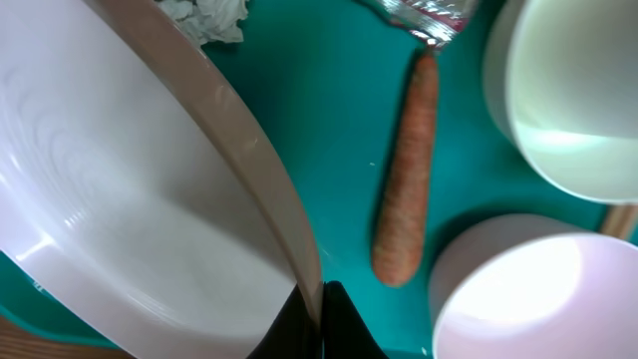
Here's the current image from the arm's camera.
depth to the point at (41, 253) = 13.8 centimetres.
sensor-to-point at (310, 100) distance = 17.5 centimetres.
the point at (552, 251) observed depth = 19.7 centimetres.
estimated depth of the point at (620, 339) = 18.0 centimetres.
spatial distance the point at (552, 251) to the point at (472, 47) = 13.3 centimetres.
